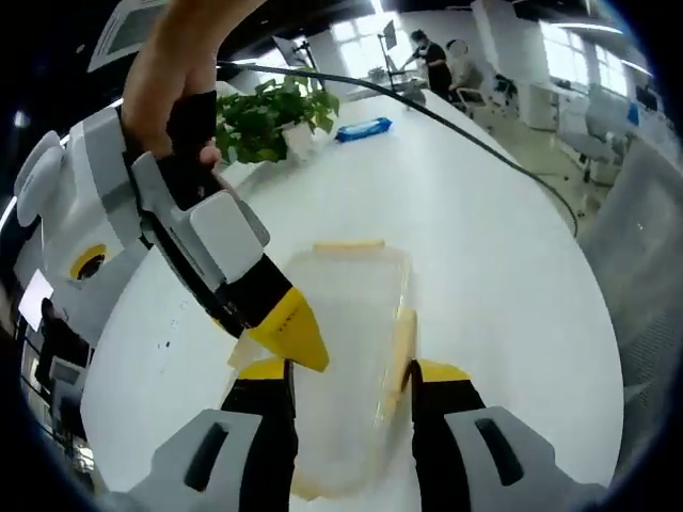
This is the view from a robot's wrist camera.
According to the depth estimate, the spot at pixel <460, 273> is 210 millimeters from the camera.
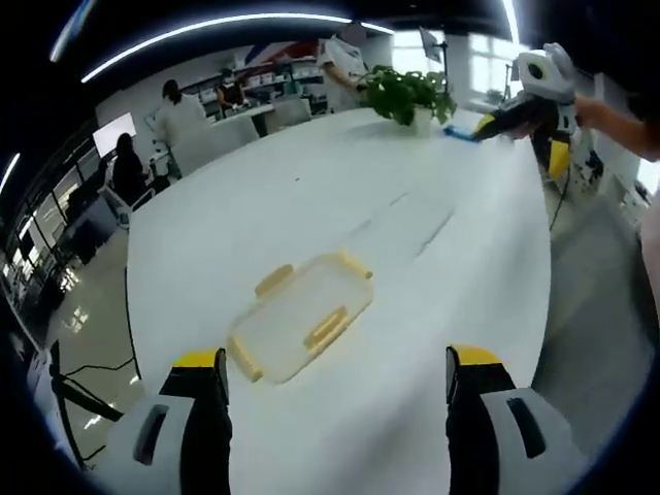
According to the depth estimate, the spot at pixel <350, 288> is 282 millimeters from the camera.
